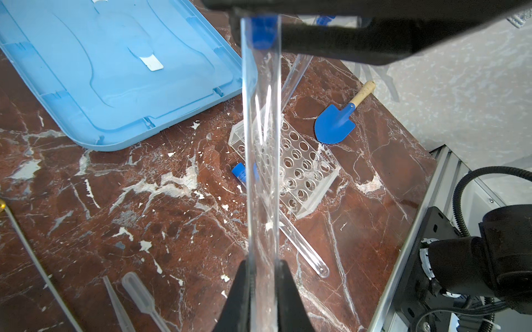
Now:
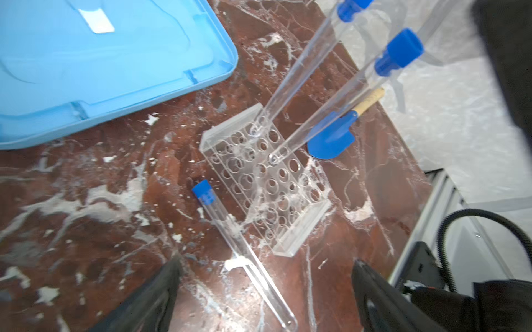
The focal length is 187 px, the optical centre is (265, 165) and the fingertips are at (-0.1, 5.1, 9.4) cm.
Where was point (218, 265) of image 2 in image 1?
[263, 226]
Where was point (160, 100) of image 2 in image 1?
[200, 110]
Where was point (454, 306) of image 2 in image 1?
[464, 246]
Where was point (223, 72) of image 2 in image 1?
[241, 86]
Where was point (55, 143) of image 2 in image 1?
[136, 146]
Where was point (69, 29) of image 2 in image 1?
[134, 70]
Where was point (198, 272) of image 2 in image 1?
[244, 231]
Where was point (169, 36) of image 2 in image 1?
[199, 66]
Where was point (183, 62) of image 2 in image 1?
[211, 82]
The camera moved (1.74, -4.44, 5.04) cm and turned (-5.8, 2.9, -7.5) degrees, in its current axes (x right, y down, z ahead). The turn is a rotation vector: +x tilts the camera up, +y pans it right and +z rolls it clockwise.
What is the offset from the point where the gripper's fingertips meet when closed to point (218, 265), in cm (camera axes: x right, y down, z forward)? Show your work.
Same point in image 1: (263, 226)
Lens distortion: small
Without the rotation = (263, 226) rotated by (5.8, -2.9, 7.5) degrees = (247, 204)
Shift in y = 204 − 265 = -61 px
Pixels from centre = 204 − 165 = 39 px
Depth = (focal length × move down − pixels from centre × move ahead) ÷ shift = (187 × (-4.44) − 39 × 5.04) ÷ (-61) = (-830.28 − 196.56) ÷ (-61) = -1026.84 ÷ (-61) = 16.8 cm
Right of the camera ≈ -4.2 cm
Down from the camera ≈ 8.4 cm
From the fingertips = (right, down, depth) − fingertips = (-4.2, 8.4, 16.8) − (-0.1, 5.1, 9.4) = (-4.1, 3.3, 7.4) cm
Between the fingers? no
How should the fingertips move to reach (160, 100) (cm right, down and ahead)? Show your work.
Same point in image 1: (200, 110)
Lens distortion: small
Without the rotation = (200, 110) rotated by (5.8, -2.9, 7.5) degrees = (196, 78)
Shift in x = 196 − 160 = 36 px
Pixels from centre = 196 − 265 = -69 px
Depth = (focal length × move right − pixels from centre × move ahead) ÷ shift = (187 × 1.74 − (-69) × 5.04) ÷ 36 = (325.38 − (-347.76)) ÷ 36 = 673.14 ÷ 36 = 18.7 cm
Right of the camera ≈ -10.5 cm
Down from the camera ≈ -6.1 cm
From the fingertips = (right, down, depth) − fingertips = (-10.5, -6.1, 18.7) − (-0.1, 5.1, 9.4) = (-10.4, -11.2, 9.3) cm
Between the fingers? no
